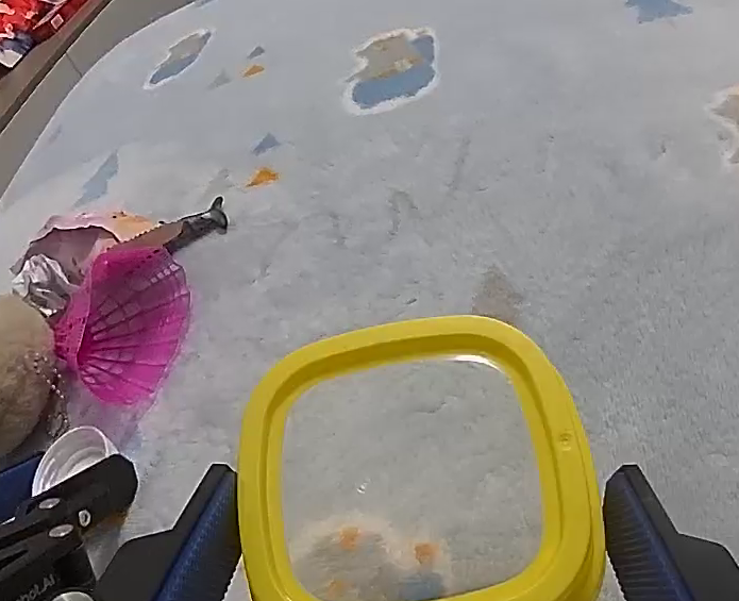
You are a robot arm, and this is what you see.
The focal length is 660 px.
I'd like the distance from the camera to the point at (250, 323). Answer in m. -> approximately 0.254m
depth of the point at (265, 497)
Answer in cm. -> approximately 11.3cm
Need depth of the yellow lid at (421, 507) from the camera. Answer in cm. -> approximately 17.7cm
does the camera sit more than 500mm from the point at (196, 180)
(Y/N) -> N
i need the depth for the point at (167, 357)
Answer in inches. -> approximately 10.2in
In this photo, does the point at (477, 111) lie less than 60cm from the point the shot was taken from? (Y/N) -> Y
